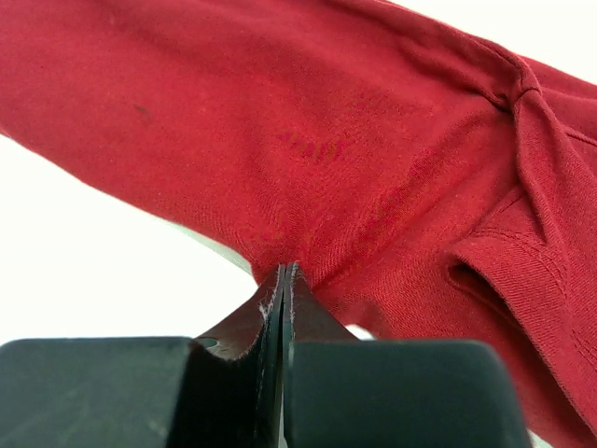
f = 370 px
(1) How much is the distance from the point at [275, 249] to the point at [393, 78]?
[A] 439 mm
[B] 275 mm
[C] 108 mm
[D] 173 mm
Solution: C
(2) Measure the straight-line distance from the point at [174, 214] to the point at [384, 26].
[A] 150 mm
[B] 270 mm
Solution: A
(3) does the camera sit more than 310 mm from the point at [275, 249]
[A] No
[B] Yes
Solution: A
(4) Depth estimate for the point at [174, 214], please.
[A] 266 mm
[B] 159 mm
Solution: B
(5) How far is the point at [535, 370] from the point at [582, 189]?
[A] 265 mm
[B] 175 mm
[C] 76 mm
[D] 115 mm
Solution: C
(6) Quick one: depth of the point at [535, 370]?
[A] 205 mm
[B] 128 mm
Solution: B
